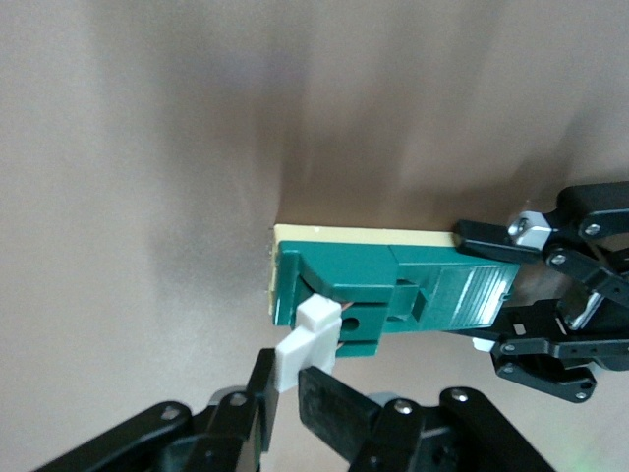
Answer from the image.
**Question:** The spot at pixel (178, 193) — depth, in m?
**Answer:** 0.169m

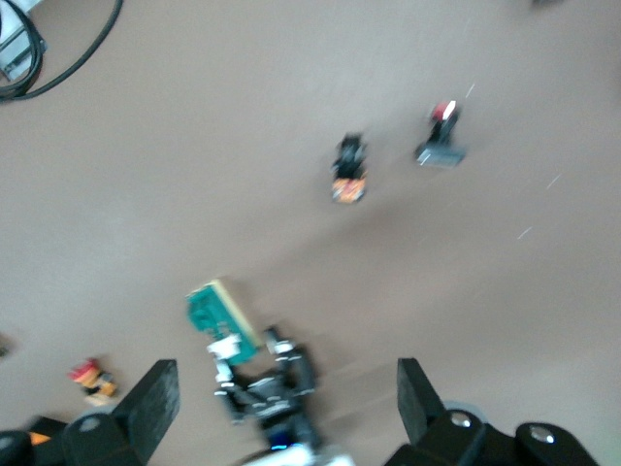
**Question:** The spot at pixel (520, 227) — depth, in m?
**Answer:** 0.459m

